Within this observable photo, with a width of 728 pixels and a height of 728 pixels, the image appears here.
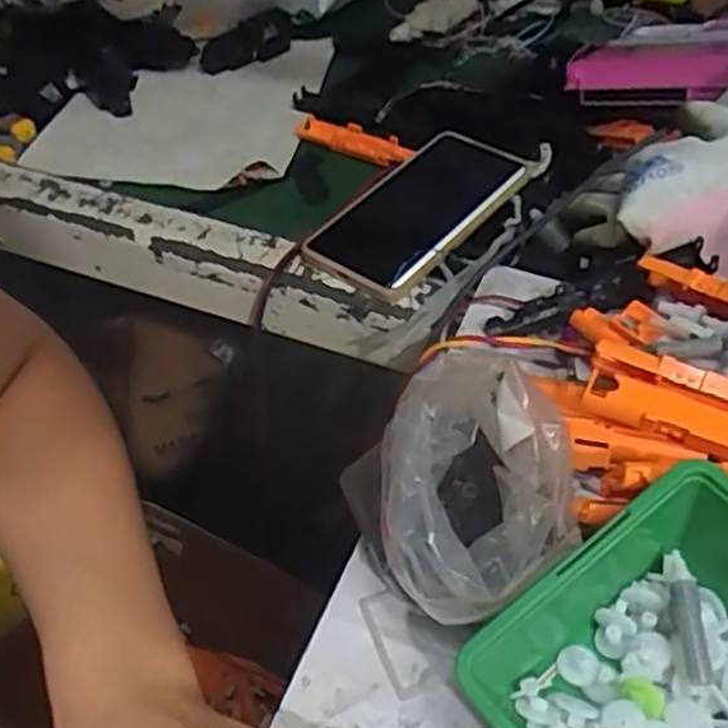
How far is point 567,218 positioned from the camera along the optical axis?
514 mm

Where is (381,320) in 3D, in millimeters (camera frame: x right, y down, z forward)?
(11, -26, 487)

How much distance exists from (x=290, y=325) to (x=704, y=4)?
0.531 metres

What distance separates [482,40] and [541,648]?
0.604m

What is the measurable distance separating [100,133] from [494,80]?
0.325 m

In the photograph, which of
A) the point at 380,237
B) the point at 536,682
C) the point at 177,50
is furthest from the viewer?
the point at 177,50

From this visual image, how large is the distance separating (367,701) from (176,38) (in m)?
0.598

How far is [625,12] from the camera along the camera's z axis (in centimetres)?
70.3

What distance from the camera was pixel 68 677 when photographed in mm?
287

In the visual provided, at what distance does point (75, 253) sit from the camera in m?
0.553

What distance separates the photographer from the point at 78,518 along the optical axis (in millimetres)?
329

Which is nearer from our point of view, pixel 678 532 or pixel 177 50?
pixel 678 532

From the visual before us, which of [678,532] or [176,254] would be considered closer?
[678,532]

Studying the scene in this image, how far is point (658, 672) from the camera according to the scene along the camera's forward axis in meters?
0.305

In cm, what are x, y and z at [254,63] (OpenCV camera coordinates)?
(-10.0, -27.4, 72.9)

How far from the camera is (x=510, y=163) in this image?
1.845 feet

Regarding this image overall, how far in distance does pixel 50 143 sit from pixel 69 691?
455 mm

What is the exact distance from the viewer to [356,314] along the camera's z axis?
49.3 centimetres

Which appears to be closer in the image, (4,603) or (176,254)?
(176,254)

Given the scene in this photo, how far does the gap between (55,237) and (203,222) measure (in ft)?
0.351

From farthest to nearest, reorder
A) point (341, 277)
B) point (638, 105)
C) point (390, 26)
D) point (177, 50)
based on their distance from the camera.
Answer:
point (390, 26)
point (177, 50)
point (638, 105)
point (341, 277)

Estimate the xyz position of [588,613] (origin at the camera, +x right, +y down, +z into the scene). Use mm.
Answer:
(91, 101, 323)

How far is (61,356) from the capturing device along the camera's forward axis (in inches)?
15.05
